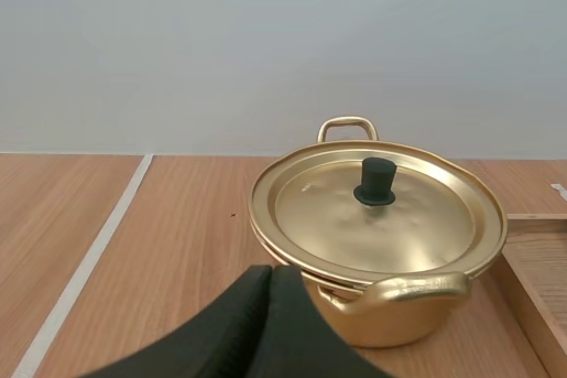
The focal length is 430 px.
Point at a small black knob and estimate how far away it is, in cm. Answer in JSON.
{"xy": [374, 192], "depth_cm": 27.4}
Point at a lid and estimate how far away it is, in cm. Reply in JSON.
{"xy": [360, 212], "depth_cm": 26.6}
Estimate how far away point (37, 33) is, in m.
0.410
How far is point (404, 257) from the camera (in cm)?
23.6
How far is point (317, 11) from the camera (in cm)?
41.4
